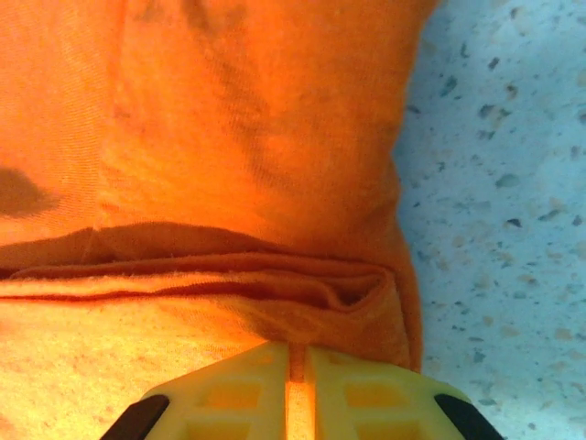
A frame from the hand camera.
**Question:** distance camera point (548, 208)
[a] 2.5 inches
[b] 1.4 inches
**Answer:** a

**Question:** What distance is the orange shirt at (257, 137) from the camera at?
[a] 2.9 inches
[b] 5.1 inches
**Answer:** a

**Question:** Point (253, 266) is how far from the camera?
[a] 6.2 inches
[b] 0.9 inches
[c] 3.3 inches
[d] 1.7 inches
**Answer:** c

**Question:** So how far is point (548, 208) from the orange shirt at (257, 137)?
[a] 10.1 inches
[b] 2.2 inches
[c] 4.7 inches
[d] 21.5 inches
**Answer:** b

